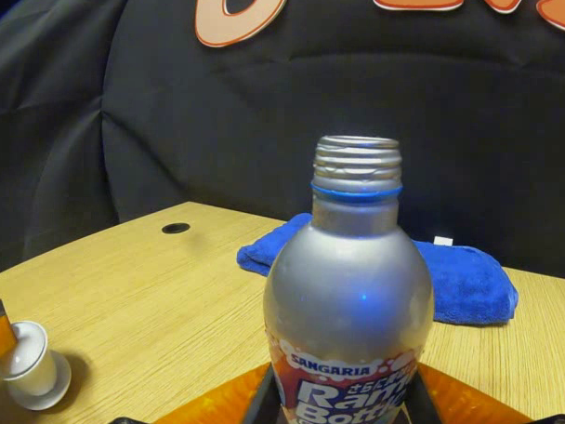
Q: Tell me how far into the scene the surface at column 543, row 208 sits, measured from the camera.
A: 24.4cm
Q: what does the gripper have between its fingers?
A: it has a silver sangaria bottle with no cap on it.
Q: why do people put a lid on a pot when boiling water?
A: it keeps the heat in so the water boils faster.
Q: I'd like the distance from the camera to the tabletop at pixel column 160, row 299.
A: 28.4cm
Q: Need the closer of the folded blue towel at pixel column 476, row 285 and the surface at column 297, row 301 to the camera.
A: The surface at column 297, row 301
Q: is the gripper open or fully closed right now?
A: it's partly open, with its orange fingers kept apart.
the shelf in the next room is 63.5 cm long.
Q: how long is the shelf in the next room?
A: 63.5 cm
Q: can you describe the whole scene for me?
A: a light wood table stands in front of a black fabric backdrop with parts of some orange letters showing at the top. there's a folded blue cloth toward the back of the table and a small white object off to the left.
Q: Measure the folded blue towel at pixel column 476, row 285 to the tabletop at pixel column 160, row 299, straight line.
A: 32.2cm
